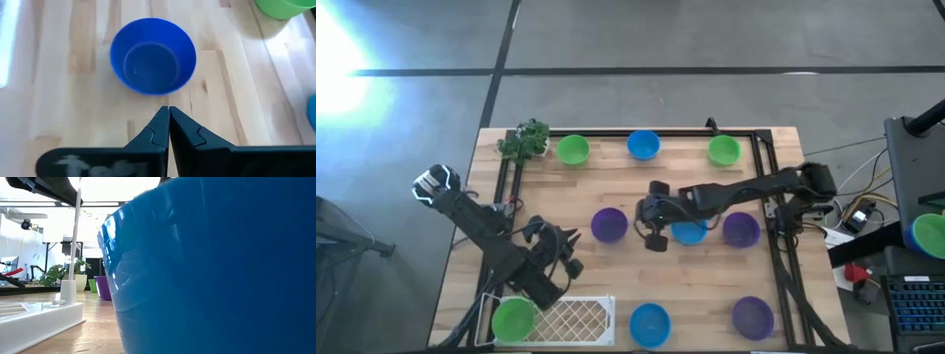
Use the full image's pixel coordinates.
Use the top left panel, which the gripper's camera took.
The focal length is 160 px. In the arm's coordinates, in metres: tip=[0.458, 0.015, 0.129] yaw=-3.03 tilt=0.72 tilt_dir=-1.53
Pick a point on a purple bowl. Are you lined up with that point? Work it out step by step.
Purple bowl: pixel (151, 55)
Going straight down, the gripper lands at: (158, 131)
Offset right in the picture ~ -0.011 m
Offset up in the picture ~ 0.122 m
Picture right, in the arm's axes = (cos(yaw), sin(yaw)) = (cos(-3.03), sin(-3.03)) = (-0.994, -0.111)
Picture up, in the arm's axes = (-sin(yaw), cos(yaw)) = (0.111, -0.994)
Move = offset right * picture right + offset up * picture up = -0.011 * (-0.994, -0.111) + 0.122 * (0.111, -0.994) = (0.024, -0.120) m
Target = tip + move = (0.458, 0.015) + (0.024, -0.120) = (0.482, -0.105) m
Distance to move = sqrt(0.024**2 + (-0.120)**2) = 0.122 m
Lined up (within 0.02 m)? 0.122 >= 0.02, so no
